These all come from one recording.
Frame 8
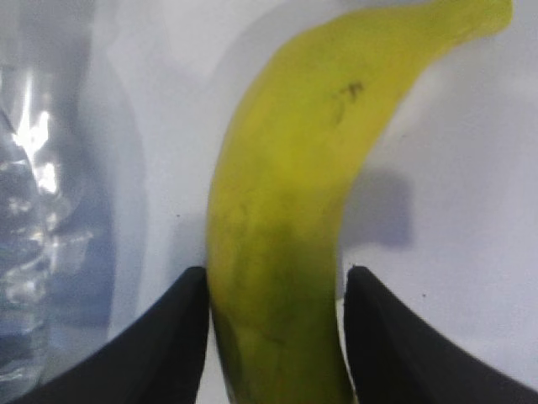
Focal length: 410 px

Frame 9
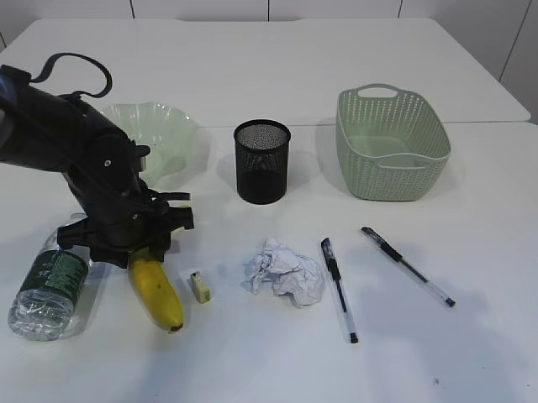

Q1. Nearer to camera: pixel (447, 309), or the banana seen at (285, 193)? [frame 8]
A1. The banana seen at (285, 193).

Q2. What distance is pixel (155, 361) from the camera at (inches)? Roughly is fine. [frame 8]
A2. Around 3 in.

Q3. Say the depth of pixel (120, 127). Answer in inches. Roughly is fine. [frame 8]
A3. Around 5 in.

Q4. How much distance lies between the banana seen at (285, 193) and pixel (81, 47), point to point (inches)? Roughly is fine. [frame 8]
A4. Around 3 in.

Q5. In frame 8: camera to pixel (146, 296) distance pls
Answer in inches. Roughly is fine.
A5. Around 5 in.

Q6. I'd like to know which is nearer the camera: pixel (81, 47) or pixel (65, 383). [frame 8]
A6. Pixel (65, 383).

